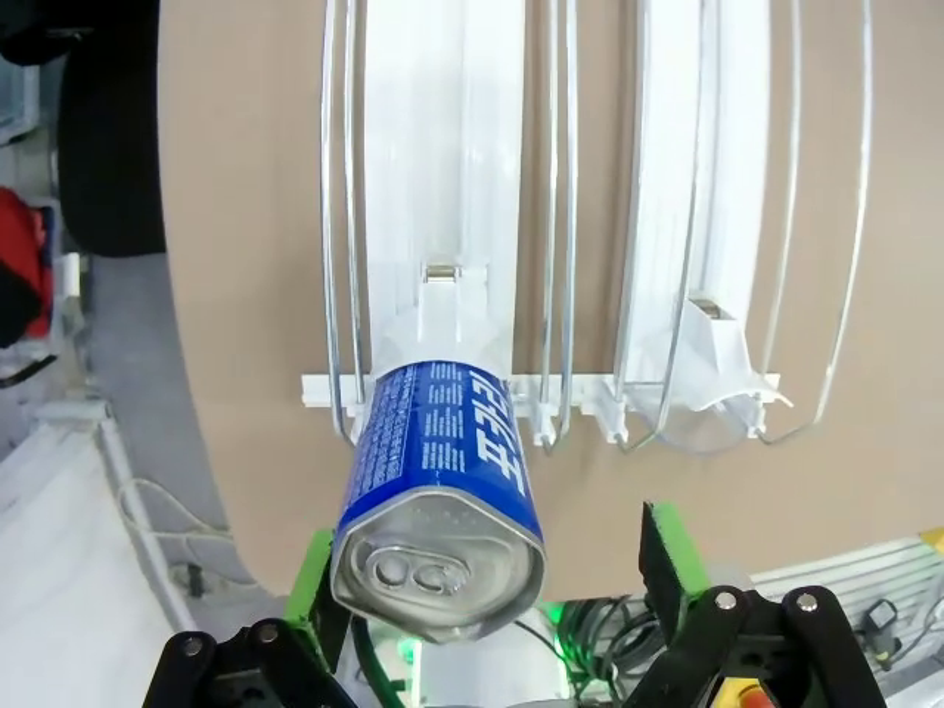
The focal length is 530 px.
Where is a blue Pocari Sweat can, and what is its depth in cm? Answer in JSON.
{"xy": [444, 488], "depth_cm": 11.5}
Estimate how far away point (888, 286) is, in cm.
24.6
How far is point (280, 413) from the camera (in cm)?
26.0
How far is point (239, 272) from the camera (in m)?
0.23
